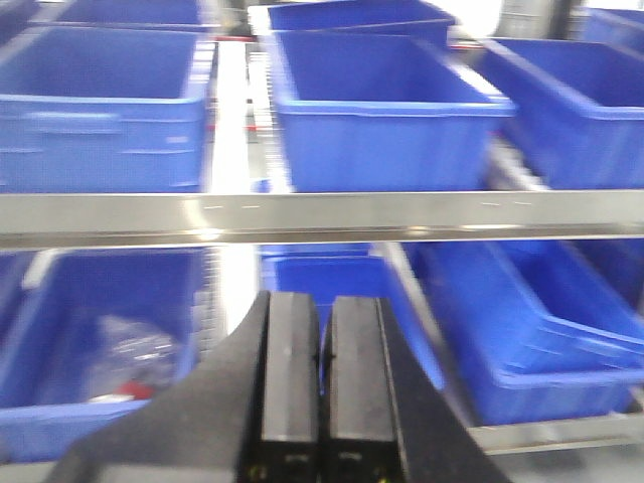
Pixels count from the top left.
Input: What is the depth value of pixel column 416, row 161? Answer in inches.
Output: The estimated depth of pixel column 416, row 161 from the camera is 31.1 inches.
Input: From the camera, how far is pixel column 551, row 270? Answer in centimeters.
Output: Pixel column 551, row 270 appears at a camera distance of 133.6 centimeters.
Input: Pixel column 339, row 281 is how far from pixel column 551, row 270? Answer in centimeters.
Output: The segment joining pixel column 551, row 270 and pixel column 339, row 281 has a length of 56.9 centimeters.
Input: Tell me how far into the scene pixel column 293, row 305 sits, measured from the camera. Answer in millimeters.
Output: The distance from the camera to pixel column 293, row 305 is 109 millimeters.
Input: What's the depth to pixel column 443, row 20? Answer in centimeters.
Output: The distance between the lens and pixel column 443, row 20 is 115.9 centimeters.
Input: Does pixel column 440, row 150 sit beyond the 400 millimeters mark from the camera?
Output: yep
